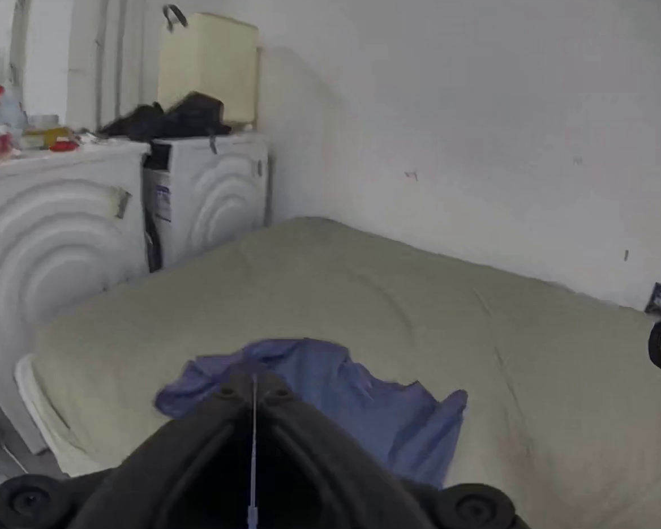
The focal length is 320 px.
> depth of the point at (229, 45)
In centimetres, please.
From the viewpoint of this photo, the point at (229, 45) is 99.7 centimetres away.
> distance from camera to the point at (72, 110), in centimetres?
The point at (72, 110) lies at roughly 102.4 centimetres from the camera.
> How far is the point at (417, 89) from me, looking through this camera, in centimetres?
Relative to the camera, the point at (417, 89) sits at a depth of 107.3 centimetres.
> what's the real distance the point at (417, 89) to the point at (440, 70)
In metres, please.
distance from the point at (417, 89) to the point at (440, 70) is roughly 0.117 metres
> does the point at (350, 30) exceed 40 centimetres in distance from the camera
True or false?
true
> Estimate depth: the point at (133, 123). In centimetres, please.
In camera coordinates, the point at (133, 123) has a depth of 80.2 centimetres.
